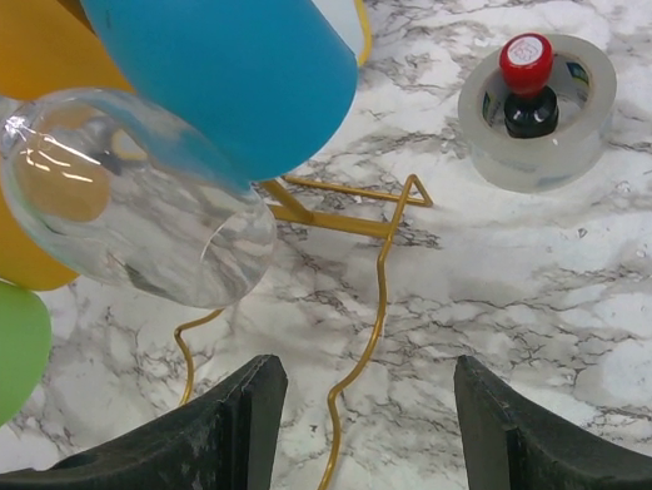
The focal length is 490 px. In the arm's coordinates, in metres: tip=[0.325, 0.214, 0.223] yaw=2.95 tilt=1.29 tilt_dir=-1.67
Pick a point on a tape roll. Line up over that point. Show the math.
Tape roll: pixel (536, 163)
Spot straight below the gripper: (478, 447)
Gap right in the image: about 0.064 m
Gap up in the image: about 0.186 m
Image right, in the arm's axes = (cos(yaw), sin(yaw)) = (cos(2.95), sin(2.95)) = (-0.982, 0.190)
Image up, in the arm's axes = (-sin(yaw), cos(yaw)) = (-0.190, -0.982)
Move = gap right * image right + gap up * image up = 0.064 * (-0.982, 0.190) + 0.186 * (-0.190, -0.982) = (-0.098, -0.170) m
New position = tip + move = (0.325, 0.214) + (-0.098, -0.170) = (0.227, 0.044) m
Distance to move = sqrt((-0.098)^2 + (-0.170)^2) = 0.196 m
Lined up to begin with (within 0.02 m)? 0.196 >= 0.02, so no
